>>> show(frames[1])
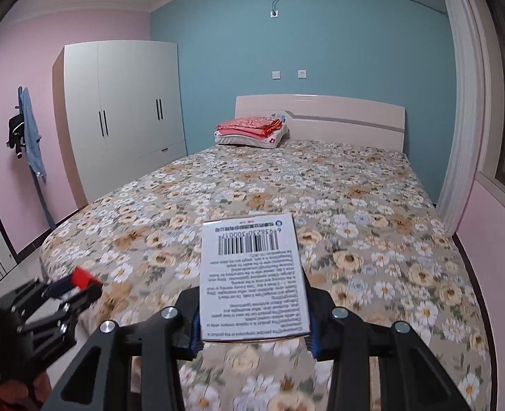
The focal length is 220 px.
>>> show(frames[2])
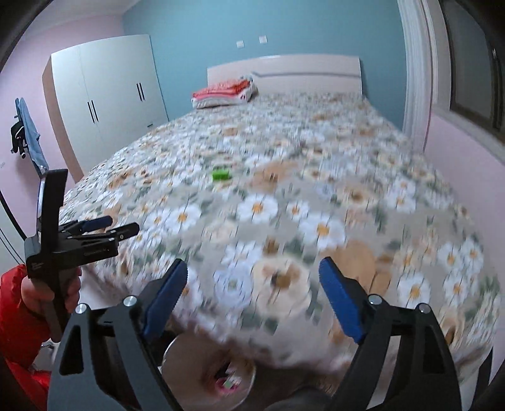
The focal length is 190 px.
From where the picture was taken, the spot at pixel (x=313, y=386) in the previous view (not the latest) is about 25 cm away.
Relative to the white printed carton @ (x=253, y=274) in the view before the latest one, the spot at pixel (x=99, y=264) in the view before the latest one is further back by 46 cm.
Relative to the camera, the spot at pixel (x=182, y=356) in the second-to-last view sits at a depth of 6 cm.
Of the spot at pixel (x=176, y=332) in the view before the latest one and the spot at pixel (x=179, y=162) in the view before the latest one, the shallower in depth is the spot at pixel (x=176, y=332) in the view before the latest one.
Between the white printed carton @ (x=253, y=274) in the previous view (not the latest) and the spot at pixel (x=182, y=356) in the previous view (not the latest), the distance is 4 cm.
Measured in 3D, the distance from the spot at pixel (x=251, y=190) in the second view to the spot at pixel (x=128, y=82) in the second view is 254 cm.
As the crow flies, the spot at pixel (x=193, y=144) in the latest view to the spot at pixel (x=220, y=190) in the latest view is 44 cm.
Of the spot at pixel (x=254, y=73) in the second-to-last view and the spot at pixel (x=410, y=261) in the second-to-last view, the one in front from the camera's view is the spot at pixel (x=410, y=261) in the second-to-last view.
